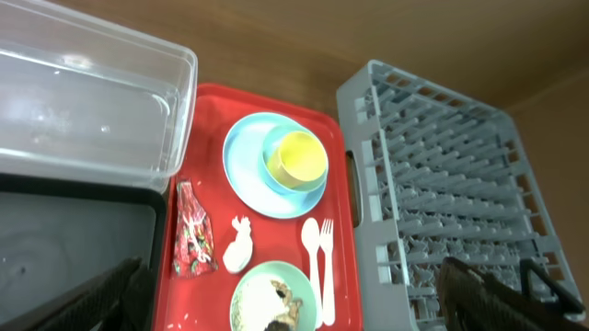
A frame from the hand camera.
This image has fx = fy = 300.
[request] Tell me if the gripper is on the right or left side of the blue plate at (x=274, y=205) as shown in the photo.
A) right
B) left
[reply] A) right
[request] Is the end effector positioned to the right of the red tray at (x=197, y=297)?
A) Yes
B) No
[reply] A) Yes
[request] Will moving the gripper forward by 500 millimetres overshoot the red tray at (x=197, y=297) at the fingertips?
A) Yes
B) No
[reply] A) Yes
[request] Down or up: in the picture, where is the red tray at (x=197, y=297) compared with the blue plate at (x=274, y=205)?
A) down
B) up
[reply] A) down
